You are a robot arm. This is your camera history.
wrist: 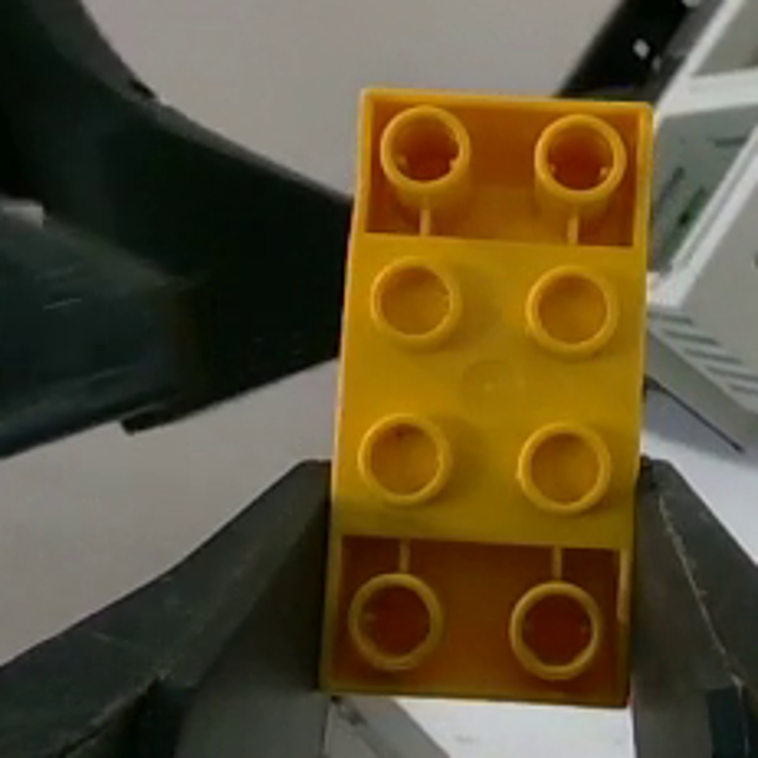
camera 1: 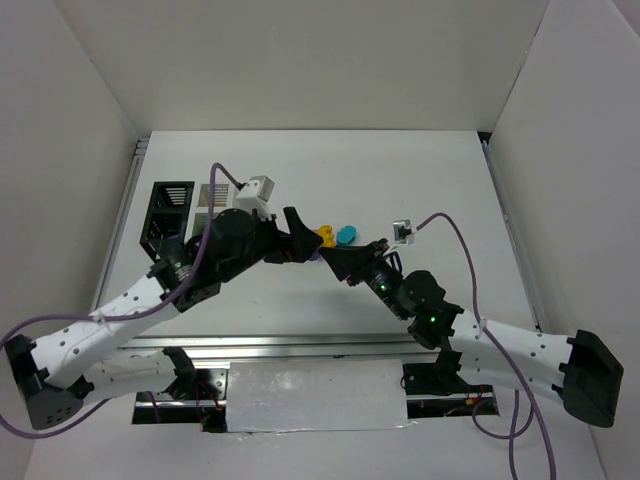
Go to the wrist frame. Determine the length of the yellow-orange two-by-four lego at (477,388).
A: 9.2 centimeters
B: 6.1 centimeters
B
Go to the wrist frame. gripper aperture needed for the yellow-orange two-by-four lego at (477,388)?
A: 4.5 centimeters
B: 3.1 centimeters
B
